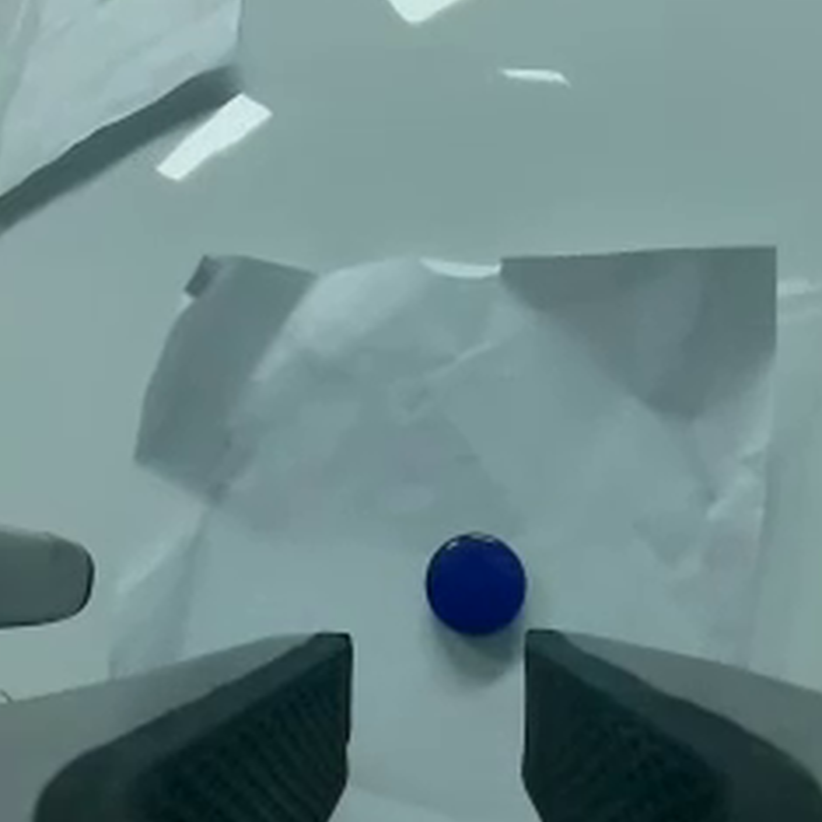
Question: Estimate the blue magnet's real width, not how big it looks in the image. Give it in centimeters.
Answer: 2.9

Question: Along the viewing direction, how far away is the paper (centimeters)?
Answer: 16.4

